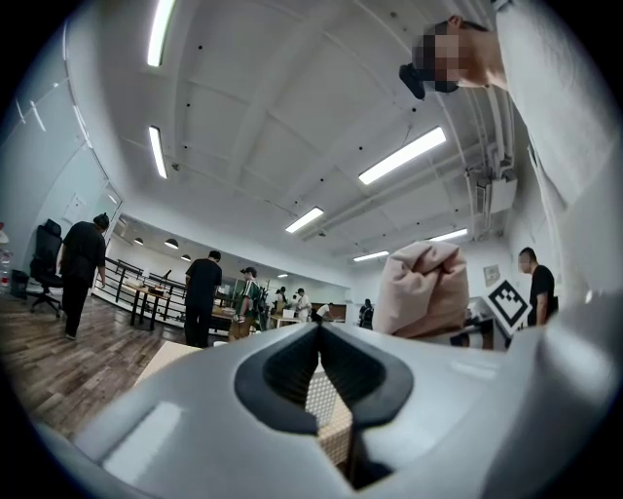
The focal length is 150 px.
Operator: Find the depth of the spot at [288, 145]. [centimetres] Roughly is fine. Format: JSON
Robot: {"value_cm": 229}
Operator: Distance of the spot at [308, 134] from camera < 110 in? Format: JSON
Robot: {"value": true}
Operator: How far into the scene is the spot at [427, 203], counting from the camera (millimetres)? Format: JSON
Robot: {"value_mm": 2701}
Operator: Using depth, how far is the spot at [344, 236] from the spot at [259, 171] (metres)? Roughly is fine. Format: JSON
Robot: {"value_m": 2.97}
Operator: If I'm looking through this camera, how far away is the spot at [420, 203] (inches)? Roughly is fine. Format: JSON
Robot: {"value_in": 109}
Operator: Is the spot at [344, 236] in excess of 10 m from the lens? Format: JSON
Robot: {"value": false}
